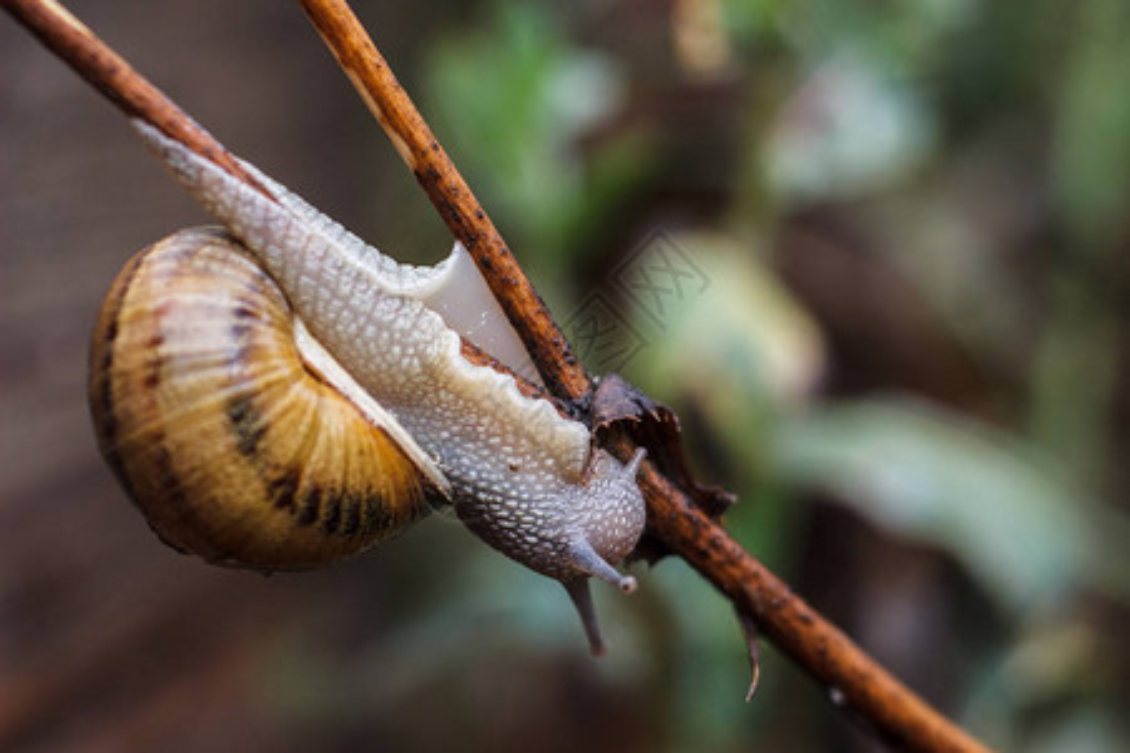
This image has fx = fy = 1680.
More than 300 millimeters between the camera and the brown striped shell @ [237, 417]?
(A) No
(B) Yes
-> A
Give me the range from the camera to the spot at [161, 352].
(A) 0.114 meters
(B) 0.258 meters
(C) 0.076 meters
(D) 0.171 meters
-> A
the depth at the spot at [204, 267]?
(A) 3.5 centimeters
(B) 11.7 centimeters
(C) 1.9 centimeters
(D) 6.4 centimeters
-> B
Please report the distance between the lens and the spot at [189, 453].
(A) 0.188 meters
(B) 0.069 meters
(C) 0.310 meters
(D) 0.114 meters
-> D
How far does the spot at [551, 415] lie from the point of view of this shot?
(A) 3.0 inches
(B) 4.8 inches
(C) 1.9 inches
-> B
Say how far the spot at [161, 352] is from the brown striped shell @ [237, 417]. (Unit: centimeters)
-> 0.7 centimeters
